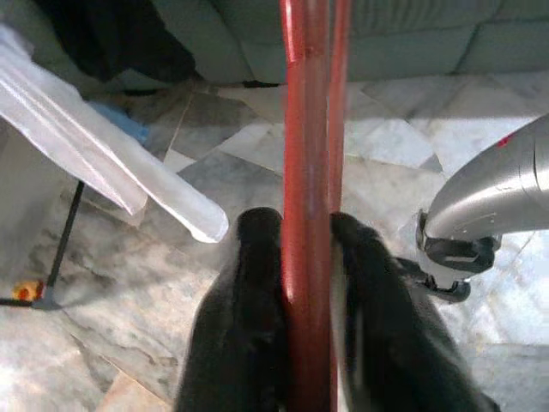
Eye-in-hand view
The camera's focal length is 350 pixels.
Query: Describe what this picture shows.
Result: A close-up view past two dark gripper fingers with a shiny red object between them, above a marbled tile floor with a green padded surface at the top, whitish material on the left and a silver-grey device on the right.
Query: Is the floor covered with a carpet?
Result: No, it's tiled.
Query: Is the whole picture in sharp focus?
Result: No, the things closest to the camera are blurry, while the floor is somewhat clearer.
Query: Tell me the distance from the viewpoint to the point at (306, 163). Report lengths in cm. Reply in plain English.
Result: About 7.1 cm.
